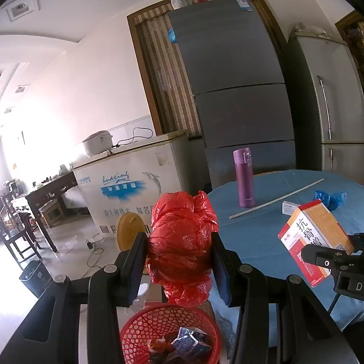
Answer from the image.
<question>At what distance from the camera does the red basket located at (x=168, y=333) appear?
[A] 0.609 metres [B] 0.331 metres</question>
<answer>[B]</answer>
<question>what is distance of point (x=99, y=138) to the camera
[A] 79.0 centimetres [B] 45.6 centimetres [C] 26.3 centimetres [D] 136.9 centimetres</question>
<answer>[D]</answer>
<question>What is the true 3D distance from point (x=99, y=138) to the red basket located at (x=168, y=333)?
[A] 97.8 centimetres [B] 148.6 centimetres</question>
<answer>[B]</answer>
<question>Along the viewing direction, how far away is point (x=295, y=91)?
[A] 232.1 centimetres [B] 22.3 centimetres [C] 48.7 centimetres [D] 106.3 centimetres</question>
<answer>[D]</answer>
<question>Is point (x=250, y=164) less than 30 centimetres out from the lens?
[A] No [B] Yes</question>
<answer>[A]</answer>
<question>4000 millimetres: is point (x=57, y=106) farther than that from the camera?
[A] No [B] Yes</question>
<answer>[A]</answer>
